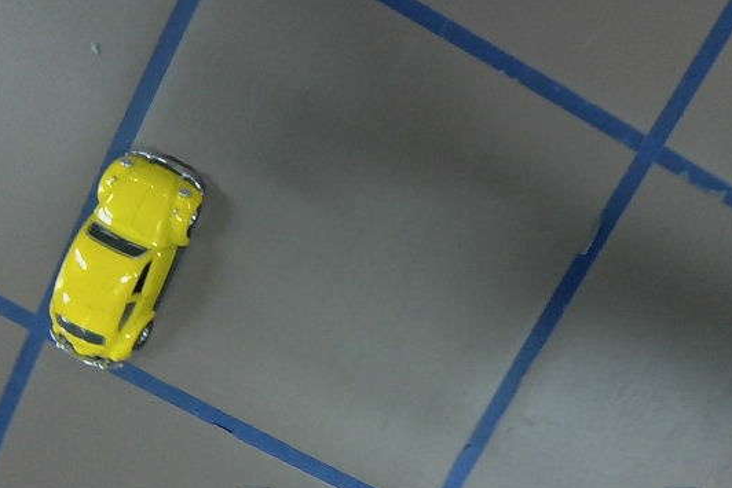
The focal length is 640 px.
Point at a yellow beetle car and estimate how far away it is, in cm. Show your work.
Pixel: (124, 253)
Opposite edges: (80, 359), (167, 155)
Span in pixels = sqrt((167 - 80)^2 + (359 - 155)^2) = 222 px
True span: about 11.2 cm
Depth = focal length * true span / span in pixels = 640 * 11.2 / 222 = 32.3 cm
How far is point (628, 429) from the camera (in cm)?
34.2
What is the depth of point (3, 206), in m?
0.328
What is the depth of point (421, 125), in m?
0.317
